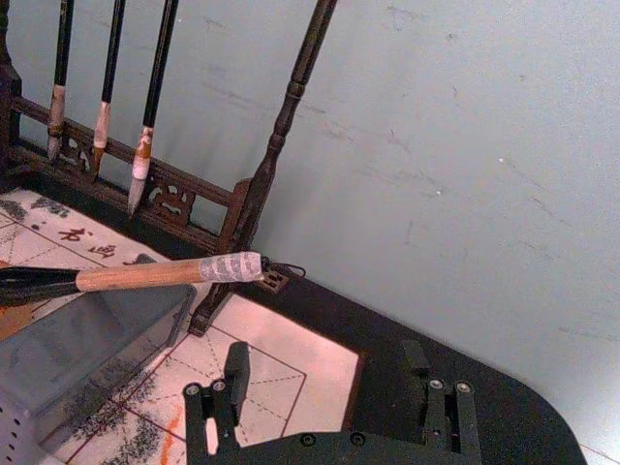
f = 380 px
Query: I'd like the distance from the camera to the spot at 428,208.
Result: around 39.4 centimetres
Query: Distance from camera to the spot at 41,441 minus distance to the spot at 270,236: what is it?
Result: around -26.8 centimetres
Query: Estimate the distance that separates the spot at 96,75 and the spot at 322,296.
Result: around 36.4 centimetres
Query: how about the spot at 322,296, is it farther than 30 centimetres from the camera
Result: yes
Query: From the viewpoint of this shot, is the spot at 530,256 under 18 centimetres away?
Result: no
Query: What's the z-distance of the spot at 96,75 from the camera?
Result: around 43.7 centimetres
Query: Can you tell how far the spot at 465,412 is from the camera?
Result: around 12.4 centimetres
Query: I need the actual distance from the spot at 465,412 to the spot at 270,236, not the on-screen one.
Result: around 34.7 centimetres
